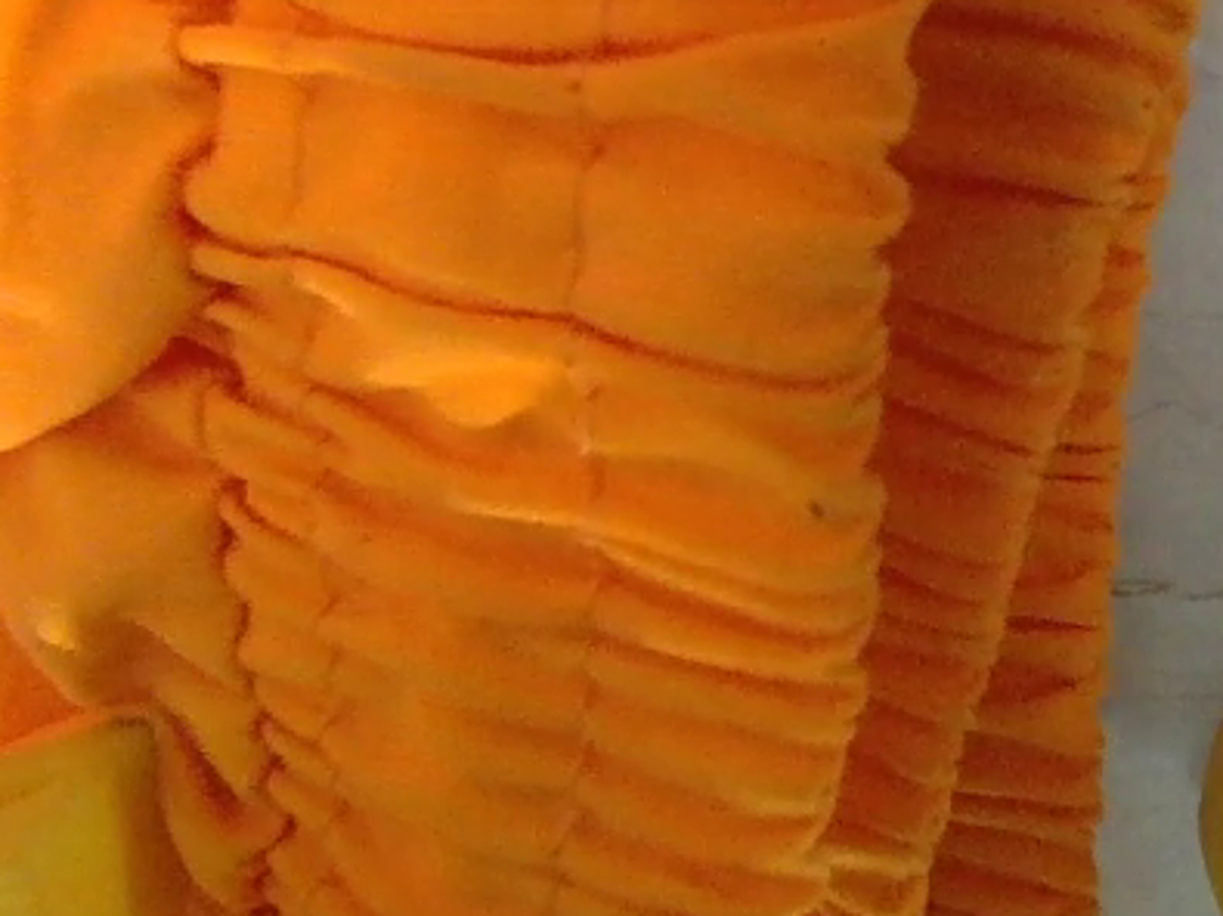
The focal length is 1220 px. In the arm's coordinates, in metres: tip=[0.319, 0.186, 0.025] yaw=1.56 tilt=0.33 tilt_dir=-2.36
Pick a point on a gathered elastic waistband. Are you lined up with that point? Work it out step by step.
Gathered elastic waistband: pixel (602, 289)
Going straight down, the gripper lands at: (698, 781)
Error right in the picture ~ 0.000 m
Error up in the picture ~ 0.042 m
Picture right, in the arm's axes = (cos(yaw), sin(yaw)) = (cos(1.56), sin(1.56)) = (0.011, 1.000)
Picture up, in the arm's axes = (-sin(yaw), cos(yaw)) = (-1.000, 0.011)
Move = error right * picture right + error up * picture up = 0.000 * (0.011, 1.000) + 0.042 * (-1.000, 0.011) = (-0.042, 0.000) m
New position = tip + move = (0.319, 0.186) + (-0.042, 0.000) = (0.277, 0.186) m
Distance to move = sqrt((-0.042)**2 + 0.000**2) = 0.042 m
Lined up (within 0.02 m)? 0.042 >= 0.02, so no
